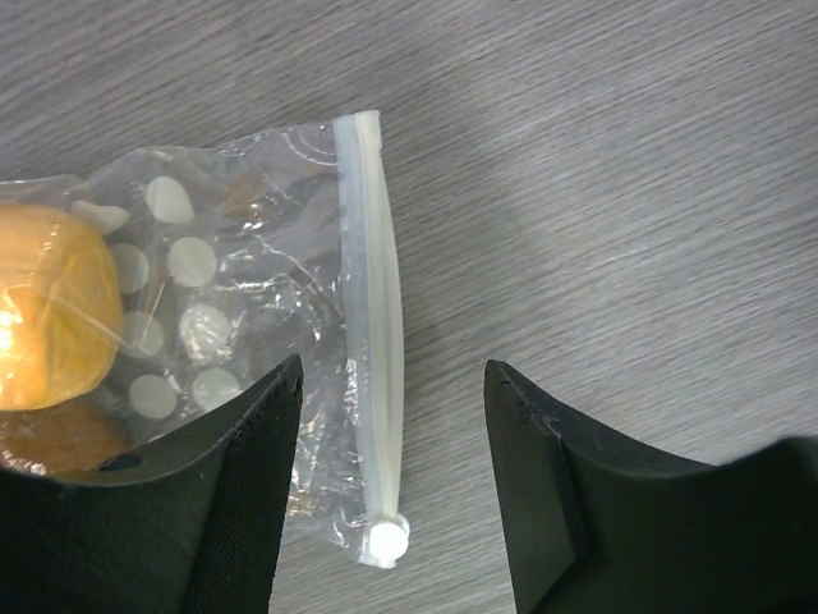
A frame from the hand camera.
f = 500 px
Question: how much do we shift the wrist sideways to center the fingers on the bag at pixel (x=248, y=246)
Answer: 53 millimetres left

Question: Going 23 millimetres along the direction the fingers point: short of the bag at pixel (x=248, y=246) still? Write 1 for yes and 0 for no.
Answer: 1

